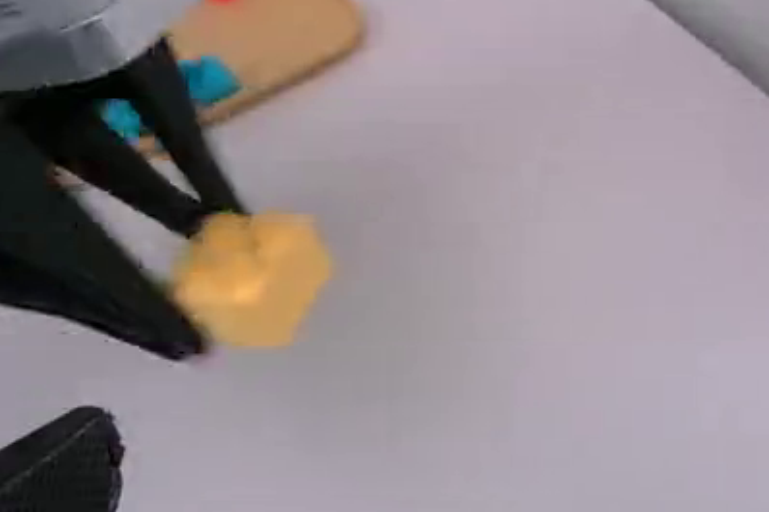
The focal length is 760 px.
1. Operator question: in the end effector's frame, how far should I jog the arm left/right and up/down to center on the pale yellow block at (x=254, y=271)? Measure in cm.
left: 6.0 centimetres, then down: 3.7 centimetres
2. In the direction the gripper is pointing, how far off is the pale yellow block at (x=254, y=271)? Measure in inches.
approx. 3.7 inches
